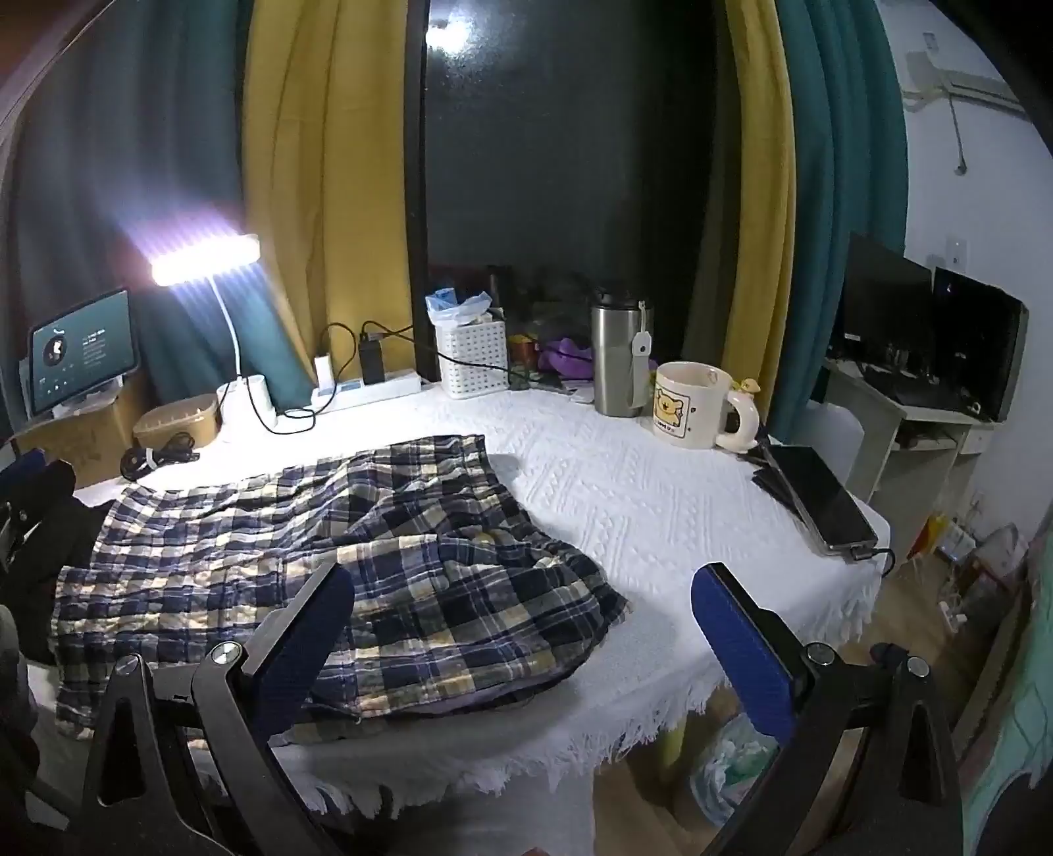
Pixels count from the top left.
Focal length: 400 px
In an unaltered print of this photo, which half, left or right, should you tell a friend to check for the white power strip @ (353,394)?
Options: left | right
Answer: left
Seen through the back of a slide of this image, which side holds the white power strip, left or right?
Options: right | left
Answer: right
